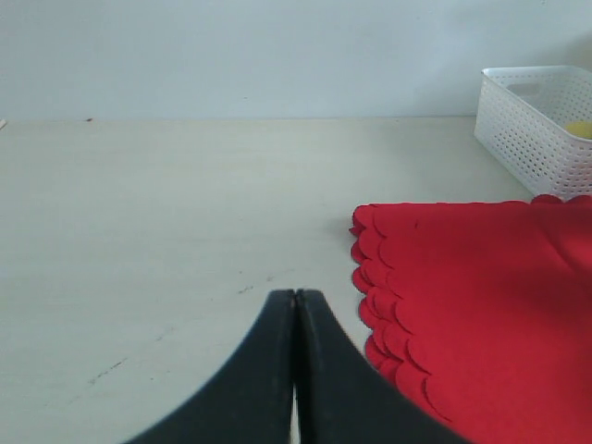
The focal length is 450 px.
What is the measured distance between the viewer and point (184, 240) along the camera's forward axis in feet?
1.474

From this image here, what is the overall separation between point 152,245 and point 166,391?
16.2 cm

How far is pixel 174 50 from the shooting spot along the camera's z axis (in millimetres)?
619

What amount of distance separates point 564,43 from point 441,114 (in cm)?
18.6

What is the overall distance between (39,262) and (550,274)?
1.514 feet

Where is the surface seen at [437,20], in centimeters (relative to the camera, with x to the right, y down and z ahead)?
(19.1, -24.3, 61.7)

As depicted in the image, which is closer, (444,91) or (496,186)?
(496,186)

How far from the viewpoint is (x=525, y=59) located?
656 millimetres

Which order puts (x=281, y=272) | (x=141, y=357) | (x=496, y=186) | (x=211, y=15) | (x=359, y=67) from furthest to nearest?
(x=359, y=67)
(x=211, y=15)
(x=496, y=186)
(x=281, y=272)
(x=141, y=357)

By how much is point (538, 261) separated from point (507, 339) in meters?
0.106

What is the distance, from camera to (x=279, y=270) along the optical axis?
16.34 inches

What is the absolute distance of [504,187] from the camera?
534 mm

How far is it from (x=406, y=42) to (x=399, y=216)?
29.8 centimetres

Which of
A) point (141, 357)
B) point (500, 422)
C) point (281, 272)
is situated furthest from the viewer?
point (281, 272)

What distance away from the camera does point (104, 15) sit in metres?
0.589

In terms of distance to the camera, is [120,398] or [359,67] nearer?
[120,398]

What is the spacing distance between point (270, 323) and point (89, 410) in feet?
0.890

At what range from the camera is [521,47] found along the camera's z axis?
644mm

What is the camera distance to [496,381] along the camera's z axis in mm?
321

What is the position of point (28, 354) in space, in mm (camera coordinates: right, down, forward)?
(-197, 113, 339)

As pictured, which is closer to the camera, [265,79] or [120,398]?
[120,398]

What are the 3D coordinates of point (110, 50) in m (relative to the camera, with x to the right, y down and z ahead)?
(-0.246, -0.202, 0.615)

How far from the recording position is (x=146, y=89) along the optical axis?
25.51 inches
